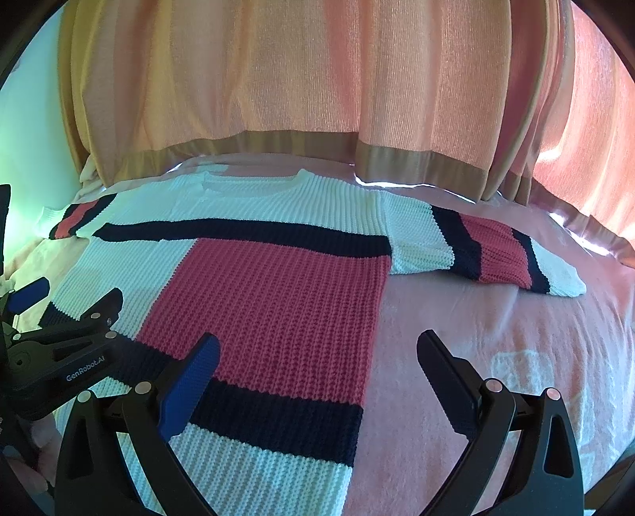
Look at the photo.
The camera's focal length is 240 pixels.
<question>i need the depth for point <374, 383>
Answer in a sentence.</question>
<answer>It's roughly 17.4 cm from the lens.</answer>
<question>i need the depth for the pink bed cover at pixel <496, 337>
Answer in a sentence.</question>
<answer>It's roughly 19.8 cm from the lens.</answer>
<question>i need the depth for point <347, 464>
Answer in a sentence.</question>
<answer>It's roughly 12.4 cm from the lens.</answer>
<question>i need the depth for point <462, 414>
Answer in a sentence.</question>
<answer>It's roughly 6.3 cm from the lens.</answer>
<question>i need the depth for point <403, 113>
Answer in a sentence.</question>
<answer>It's roughly 32.4 cm from the lens.</answer>
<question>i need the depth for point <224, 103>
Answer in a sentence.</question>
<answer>It's roughly 37.1 cm from the lens.</answer>
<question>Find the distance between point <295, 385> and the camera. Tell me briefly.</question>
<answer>16.8 cm.</answer>
